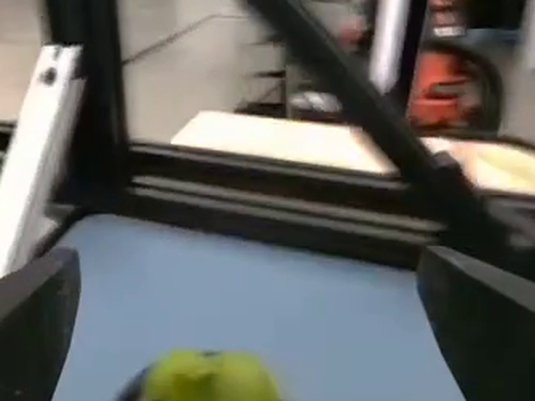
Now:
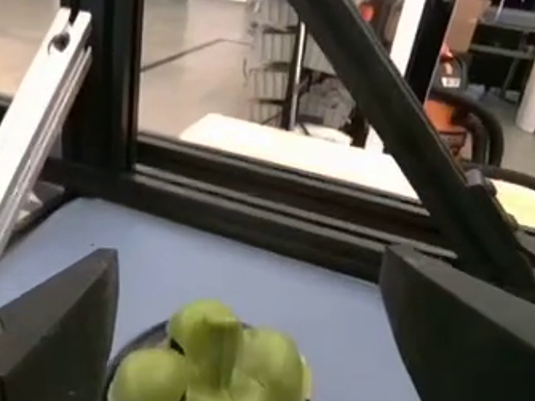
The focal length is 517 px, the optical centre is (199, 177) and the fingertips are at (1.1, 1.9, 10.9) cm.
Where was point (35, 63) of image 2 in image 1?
[30, 94]
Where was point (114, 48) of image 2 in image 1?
[105, 73]
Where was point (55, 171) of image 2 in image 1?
[63, 192]
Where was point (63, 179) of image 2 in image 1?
[71, 198]
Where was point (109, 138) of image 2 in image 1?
[108, 155]
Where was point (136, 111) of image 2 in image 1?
[129, 120]
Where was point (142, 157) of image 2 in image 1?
[144, 167]
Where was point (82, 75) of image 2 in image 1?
[75, 102]
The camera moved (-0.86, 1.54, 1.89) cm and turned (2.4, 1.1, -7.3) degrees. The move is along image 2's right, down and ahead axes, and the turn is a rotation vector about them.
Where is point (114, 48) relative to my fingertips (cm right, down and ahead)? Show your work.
In image 1: (105, 73)
Lens distortion: small
Without the rotation = (105, 73) rotated by (-2.4, -1.1, 7.3) degrees = (108, 83)
Disparity in y = 83 - 48 = 35 px
Pixels from centre = 83 - 177 = -94 px
Depth = (focal length * move down - pixels from centre * move ahead) / disparity = (517 * 1.54 - (-94) * 1.89) / 35 = (796.18 - (-177.66)) / 35 = 973.84 / 35 = 27.8 cm
Right of the camera = (x - centre x) * depth / focal length = (114 - 199) * 27.8 / 517 = -4.6 cm
Down from the camera = (y - centre y) * depth / focal length = (48 - 177) * 27.8 / 517 = -6.9 cm
From the fingertips = (right, down, depth) - fingertips = (-4.6, -6.9, 27.8) - (1.1, 1.9, 10.9) = (-5.7, -8.8, 16.9) cm
Between the fingers? no
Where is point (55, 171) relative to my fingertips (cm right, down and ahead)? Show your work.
In image 1: (63, 192)
Lens distortion: small
Without the rotation = (63, 192) rotated by (-2.4, -1.1, 7.3) degrees = (50, 196)
Disparity in y = 196 - 171 = 25 px
Pixels from centre = 196 - 177 = 19 px
Depth = (focal length * move down - pixels from centre * move ahead) / disparity = (517 * 1.54 - 19 * 1.89) / 25 = (796.18 - 35.91) / 25 = 760.27 / 25 = 30.4 cm
Right of the camera = (x - centre x) * depth / focal length = (55 - 199) * 30.4 / 517 = -8.5 cm
Down from the camera = (y - centre y) * depth / focal length = (171 - 177) * 30.4 / 517 = -0.4 cm
From the fingertips = (right, down, depth) - fingertips = (-8.5, -0.4, 30.4) - (1.1, 1.9, 10.9) = (-9.6, -2.3, 19.5) cm
Between the fingers? no
